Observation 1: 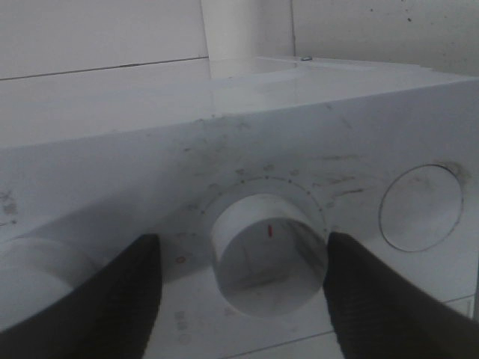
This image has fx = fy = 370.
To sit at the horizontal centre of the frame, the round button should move left.
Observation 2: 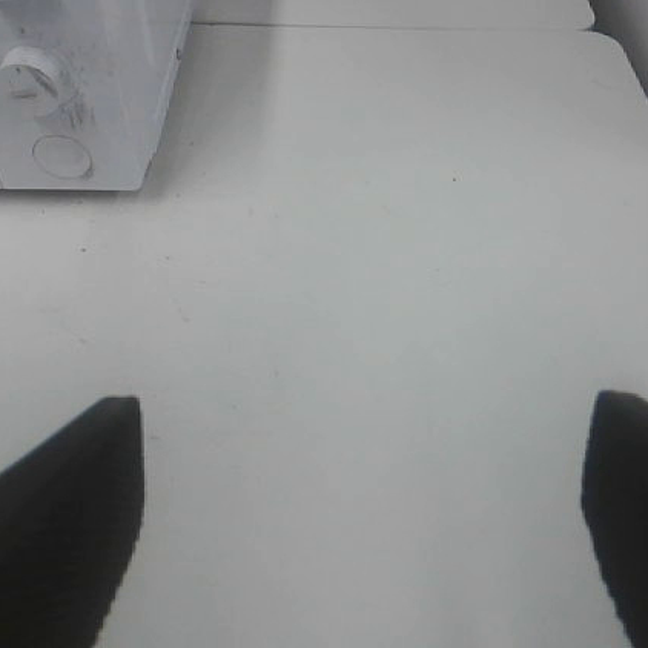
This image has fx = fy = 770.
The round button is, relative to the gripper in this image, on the left.
